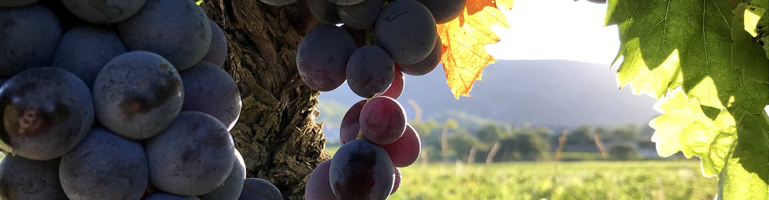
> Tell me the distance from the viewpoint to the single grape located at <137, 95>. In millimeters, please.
Maybe 116 mm.
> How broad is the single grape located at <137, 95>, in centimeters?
It's about 1.6 cm across.
